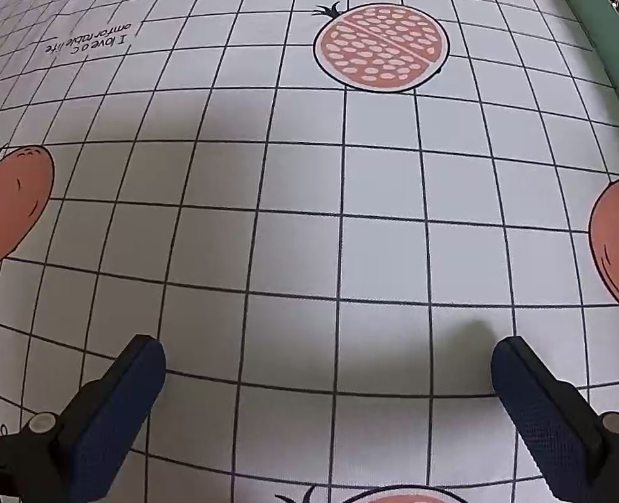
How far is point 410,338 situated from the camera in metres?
0.118

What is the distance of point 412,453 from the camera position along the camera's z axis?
4.12 inches

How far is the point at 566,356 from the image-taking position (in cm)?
11.0

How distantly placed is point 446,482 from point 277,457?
0.051 metres

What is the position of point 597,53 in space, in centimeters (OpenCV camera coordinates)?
(16.5, -11.1, 16.1)

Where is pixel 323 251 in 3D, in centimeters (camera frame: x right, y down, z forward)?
(0.5, 0.0, 13.0)

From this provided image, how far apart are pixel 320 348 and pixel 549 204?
10.0 cm

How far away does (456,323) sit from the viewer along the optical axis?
0.387 ft

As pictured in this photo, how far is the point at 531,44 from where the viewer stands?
0.163m

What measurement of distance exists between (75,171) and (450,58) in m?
0.177

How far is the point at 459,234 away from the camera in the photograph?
128 millimetres

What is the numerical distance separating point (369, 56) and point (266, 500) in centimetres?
17.8

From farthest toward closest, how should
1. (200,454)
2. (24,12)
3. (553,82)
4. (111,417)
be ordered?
(24,12) → (553,82) → (200,454) → (111,417)

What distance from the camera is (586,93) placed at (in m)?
0.150

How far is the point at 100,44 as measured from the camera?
0.183 metres

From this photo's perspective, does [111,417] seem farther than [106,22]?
No

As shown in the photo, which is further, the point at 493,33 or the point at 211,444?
the point at 493,33

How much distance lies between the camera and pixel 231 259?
131 mm

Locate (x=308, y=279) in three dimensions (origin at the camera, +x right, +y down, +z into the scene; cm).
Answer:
(0.0, 0.9, 12.7)

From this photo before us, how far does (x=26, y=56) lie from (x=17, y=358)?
20.0cm

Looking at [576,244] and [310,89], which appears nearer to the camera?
[576,244]

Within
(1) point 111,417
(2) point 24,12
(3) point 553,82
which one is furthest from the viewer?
(2) point 24,12

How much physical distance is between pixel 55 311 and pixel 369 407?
0.386 feet
